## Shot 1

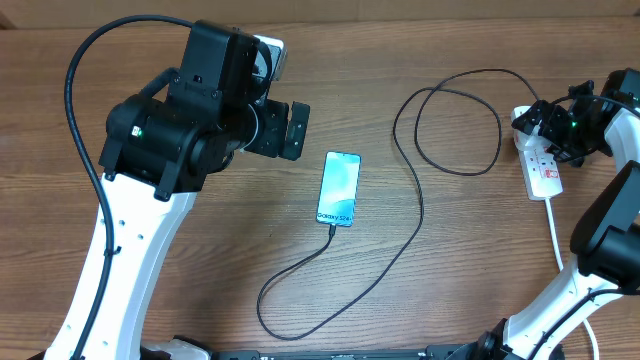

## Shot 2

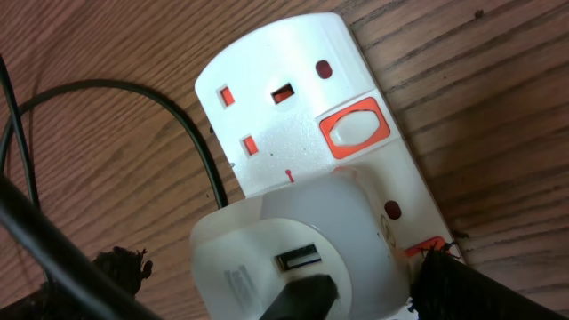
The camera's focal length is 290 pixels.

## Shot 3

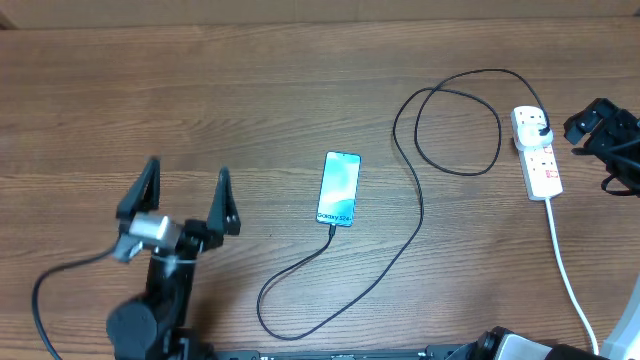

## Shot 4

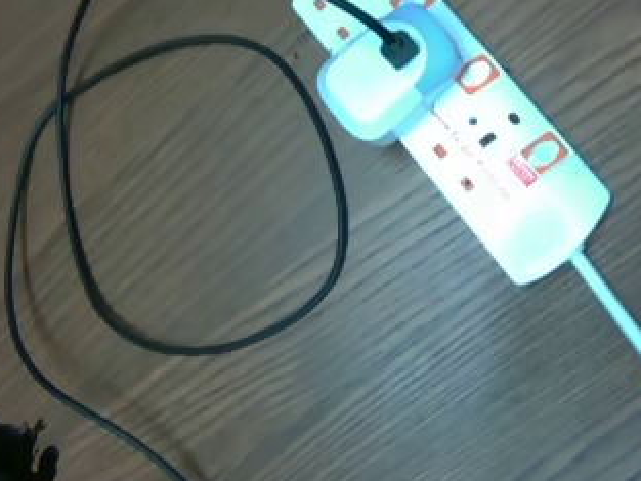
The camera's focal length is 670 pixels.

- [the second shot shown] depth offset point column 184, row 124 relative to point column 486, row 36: 5.4 cm
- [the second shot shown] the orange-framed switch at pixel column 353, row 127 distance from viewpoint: 10.1 cm
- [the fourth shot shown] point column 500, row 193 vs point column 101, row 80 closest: point column 500, row 193
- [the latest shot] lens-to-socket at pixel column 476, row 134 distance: 33.6 cm
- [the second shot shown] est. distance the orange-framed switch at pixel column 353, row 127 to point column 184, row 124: 9.5 cm
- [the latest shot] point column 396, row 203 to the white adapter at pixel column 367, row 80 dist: 8.1 cm
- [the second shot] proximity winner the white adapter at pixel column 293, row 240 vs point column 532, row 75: the white adapter at pixel column 293, row 240
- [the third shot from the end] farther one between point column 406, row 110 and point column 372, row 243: point column 406, row 110
